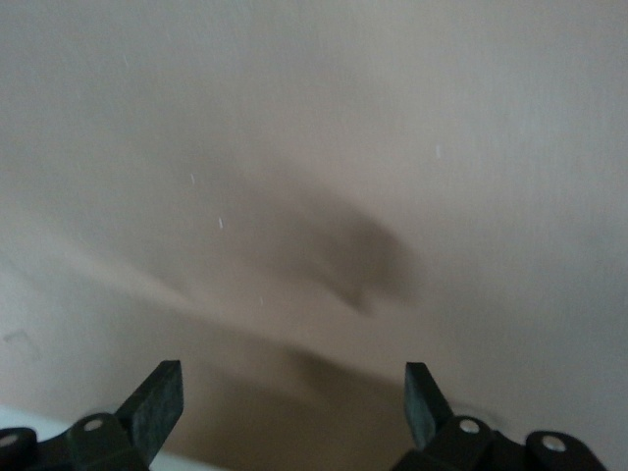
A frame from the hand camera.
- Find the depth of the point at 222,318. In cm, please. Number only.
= 21.4
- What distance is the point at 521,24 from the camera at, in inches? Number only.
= 5.6
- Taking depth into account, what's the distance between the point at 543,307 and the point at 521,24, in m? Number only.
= 0.126
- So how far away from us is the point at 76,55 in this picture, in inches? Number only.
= 6.7
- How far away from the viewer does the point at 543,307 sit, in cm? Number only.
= 18.3
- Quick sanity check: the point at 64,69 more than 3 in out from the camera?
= Yes.
